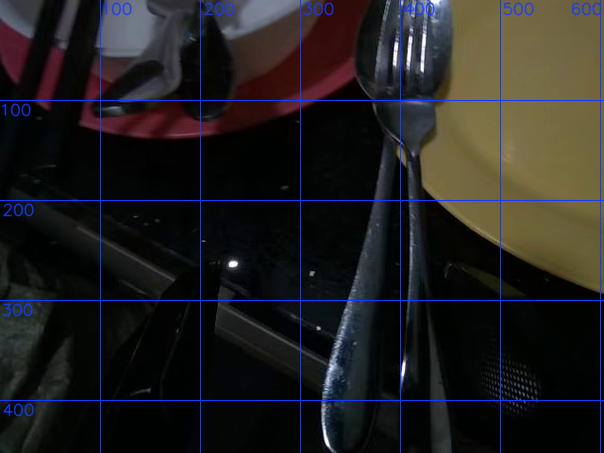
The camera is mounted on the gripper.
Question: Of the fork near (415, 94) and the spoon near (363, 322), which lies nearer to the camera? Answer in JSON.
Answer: {"answer": "spoon"}

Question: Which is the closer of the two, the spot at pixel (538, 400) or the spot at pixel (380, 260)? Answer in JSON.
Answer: {"answer": "spot at pixel (538, 400)"}

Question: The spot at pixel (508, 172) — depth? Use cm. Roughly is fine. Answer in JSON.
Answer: {"answer_cm": 14}

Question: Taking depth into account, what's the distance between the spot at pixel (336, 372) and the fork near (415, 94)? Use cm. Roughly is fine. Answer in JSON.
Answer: {"answer_cm": 10}

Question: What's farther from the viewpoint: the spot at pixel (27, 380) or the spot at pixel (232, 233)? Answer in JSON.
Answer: {"answer": "spot at pixel (27, 380)"}

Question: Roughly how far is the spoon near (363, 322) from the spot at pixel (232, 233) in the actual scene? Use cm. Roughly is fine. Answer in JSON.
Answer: {"answer_cm": 7}

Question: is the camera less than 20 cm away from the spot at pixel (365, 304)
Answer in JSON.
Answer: {"answer": true}

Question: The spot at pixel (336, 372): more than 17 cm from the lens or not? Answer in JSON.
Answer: {"answer": false}

